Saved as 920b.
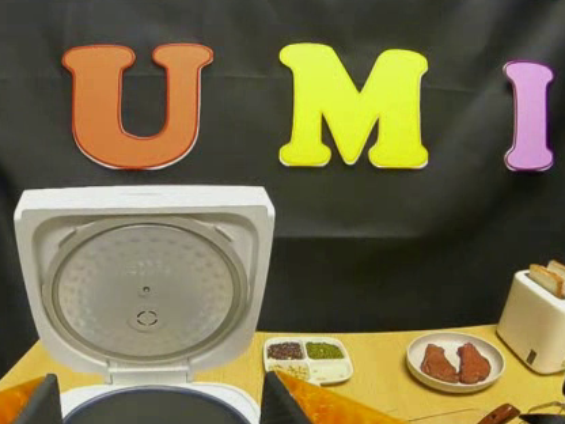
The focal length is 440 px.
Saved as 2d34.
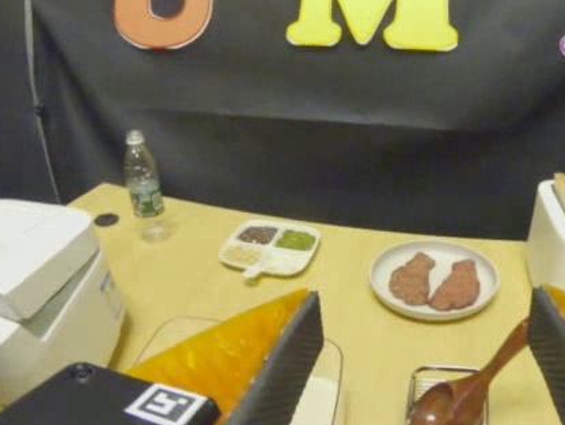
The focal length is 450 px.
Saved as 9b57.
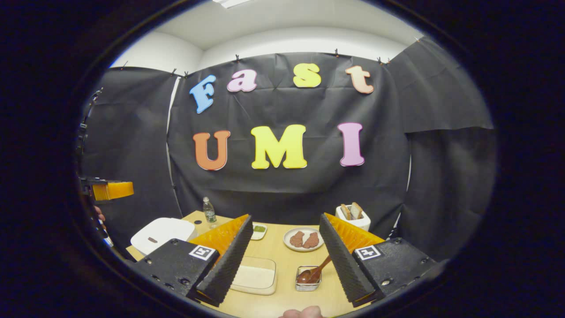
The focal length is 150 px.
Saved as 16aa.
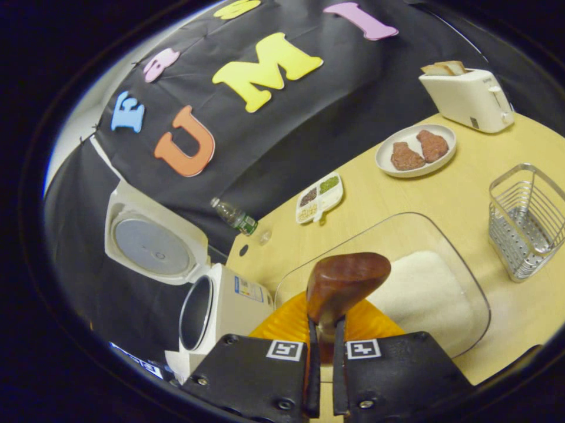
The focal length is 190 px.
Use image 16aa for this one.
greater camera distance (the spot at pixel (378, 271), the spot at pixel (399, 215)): spot at pixel (399, 215)
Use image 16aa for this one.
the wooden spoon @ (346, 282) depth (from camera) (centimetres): 6.4
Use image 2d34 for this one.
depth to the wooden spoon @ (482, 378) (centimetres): 34.3
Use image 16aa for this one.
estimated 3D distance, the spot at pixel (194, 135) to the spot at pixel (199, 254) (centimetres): 62.3
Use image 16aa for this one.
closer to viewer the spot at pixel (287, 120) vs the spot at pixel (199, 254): spot at pixel (199, 254)
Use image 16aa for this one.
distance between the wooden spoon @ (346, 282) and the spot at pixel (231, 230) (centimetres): 95.0
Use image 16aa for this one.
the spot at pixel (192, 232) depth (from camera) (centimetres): 31.1
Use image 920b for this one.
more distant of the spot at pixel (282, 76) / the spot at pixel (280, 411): spot at pixel (282, 76)
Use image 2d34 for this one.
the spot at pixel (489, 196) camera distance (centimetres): 85.4
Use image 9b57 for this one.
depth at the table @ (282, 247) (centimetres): 54.5
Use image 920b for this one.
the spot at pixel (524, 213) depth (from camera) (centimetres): 91.1
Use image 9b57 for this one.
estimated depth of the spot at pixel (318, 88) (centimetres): 86.8
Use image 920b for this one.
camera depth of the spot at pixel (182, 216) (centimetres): 34.8
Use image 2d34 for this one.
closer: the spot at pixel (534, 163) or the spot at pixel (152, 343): spot at pixel (152, 343)
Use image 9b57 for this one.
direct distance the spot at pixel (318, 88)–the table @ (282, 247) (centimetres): 111.2
